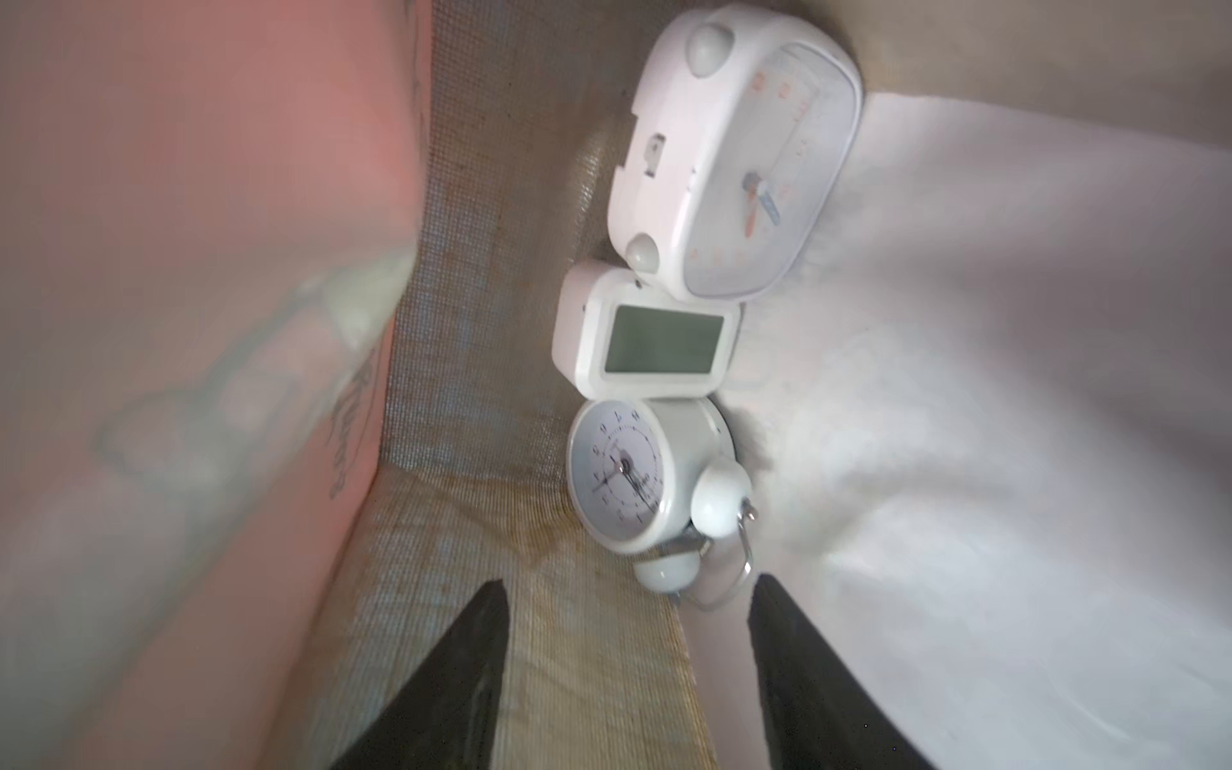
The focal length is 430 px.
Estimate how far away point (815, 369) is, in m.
0.175
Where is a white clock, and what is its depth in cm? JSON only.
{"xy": [746, 102], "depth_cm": 13.4}
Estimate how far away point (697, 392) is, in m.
0.204
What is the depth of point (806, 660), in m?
0.071
